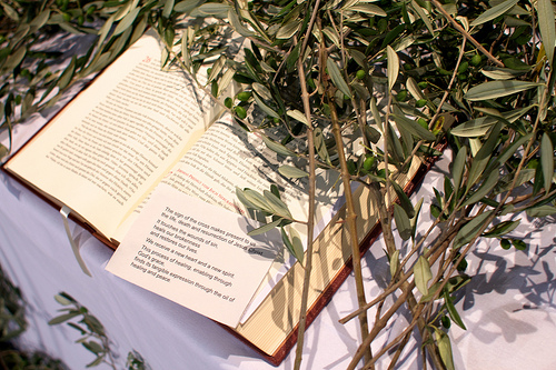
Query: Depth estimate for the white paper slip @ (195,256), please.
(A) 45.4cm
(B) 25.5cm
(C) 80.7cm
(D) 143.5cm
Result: A
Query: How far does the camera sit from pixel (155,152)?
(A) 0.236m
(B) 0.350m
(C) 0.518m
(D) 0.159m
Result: C
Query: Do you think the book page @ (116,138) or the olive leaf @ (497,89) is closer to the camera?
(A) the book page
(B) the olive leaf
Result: B
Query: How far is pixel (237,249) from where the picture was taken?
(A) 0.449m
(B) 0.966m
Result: A
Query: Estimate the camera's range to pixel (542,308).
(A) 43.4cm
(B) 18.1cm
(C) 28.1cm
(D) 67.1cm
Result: A
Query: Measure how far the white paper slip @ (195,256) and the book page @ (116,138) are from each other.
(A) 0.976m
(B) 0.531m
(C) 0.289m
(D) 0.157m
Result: D
